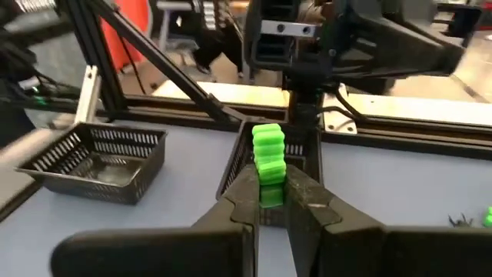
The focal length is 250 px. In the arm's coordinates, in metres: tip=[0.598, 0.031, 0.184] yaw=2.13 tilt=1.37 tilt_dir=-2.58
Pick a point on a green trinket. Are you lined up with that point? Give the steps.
Green trinket: at (268, 157)
Spot straight below the gripper: (269, 180)
Offset right in the image: about -0.002 m
Offset up in the image: about -0.003 m
Image right, in the arm's axes = (cos(yaw), sin(yaw)) = (cos(2.13), sin(2.13)) = (-0.531, 0.848)
Image up, in the arm's axes = (-sin(yaw), cos(yaw)) = (-0.848, -0.531)
Move = offset right * image right + offset up * image up = -0.002 * (-0.531, 0.848) + (-0.003) * (-0.848, -0.531) = (0.004, 0.000) m
Target = tip + move = (0.598, 0.031) + (0.004, 0.000) = (0.602, 0.031) m
Distance to move = sqrt(0.004^2 + 0.000^2) = 0.004 m
Lined up (within 0.02 m)? 0.004 < 0.02, so yes
